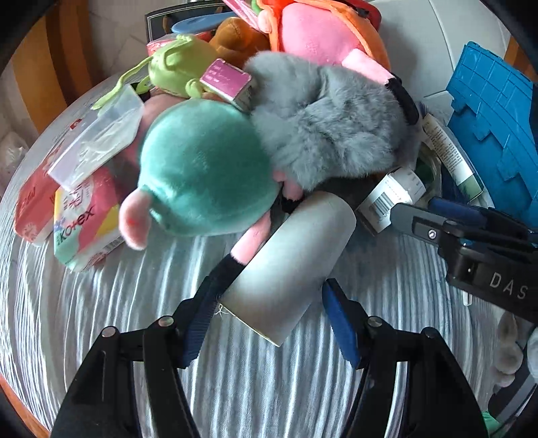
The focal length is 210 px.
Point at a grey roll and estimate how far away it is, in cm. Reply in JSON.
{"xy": [289, 266], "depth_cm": 10.6}
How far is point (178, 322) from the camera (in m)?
0.072
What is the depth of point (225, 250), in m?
0.152
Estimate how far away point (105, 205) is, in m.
0.111
